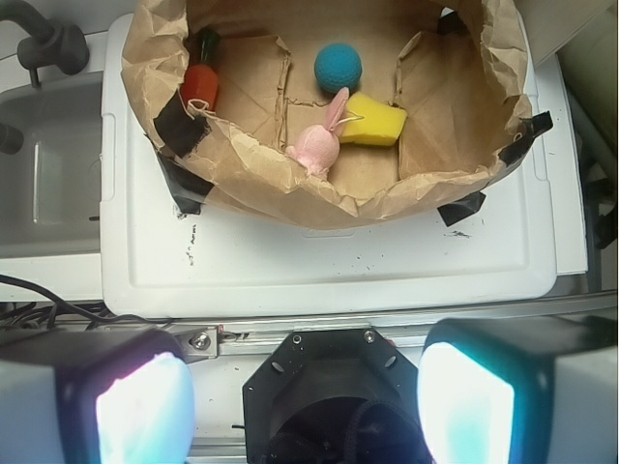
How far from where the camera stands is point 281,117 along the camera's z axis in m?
0.290

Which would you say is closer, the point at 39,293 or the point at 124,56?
the point at 124,56

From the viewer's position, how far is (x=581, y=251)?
0.925 ft

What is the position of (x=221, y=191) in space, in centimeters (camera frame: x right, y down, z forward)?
(-4.5, -2.8, 19.8)

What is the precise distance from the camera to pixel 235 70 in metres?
0.297

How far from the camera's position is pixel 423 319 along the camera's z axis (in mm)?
281

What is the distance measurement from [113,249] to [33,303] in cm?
11.2

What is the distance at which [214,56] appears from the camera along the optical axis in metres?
0.295

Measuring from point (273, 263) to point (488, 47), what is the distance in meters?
0.227

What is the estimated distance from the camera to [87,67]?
1.071ft

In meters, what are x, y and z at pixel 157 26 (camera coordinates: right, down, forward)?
(-0.086, -0.133, 0.191)

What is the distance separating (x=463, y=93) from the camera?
0.283 meters

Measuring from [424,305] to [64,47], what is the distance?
0.430 meters

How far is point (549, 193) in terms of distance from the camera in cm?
28.6

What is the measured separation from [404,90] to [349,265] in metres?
0.169

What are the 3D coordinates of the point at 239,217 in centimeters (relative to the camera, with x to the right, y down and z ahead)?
(-5.0, -1.8, 29.2)

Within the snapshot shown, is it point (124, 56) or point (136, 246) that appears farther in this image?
point (136, 246)

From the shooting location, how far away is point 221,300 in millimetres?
287

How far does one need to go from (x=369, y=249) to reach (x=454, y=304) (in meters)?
0.090

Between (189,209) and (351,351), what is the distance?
187 mm

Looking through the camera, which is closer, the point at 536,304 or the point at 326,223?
the point at 326,223
